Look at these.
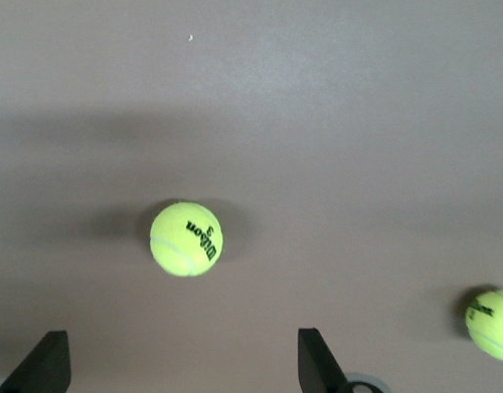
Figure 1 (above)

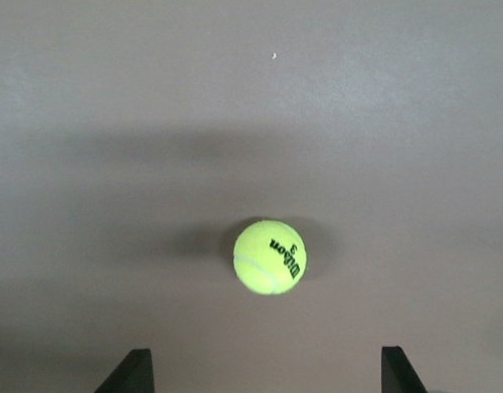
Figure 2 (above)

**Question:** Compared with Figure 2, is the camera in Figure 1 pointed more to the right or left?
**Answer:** right

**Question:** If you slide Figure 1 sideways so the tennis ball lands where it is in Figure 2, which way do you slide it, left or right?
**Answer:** right

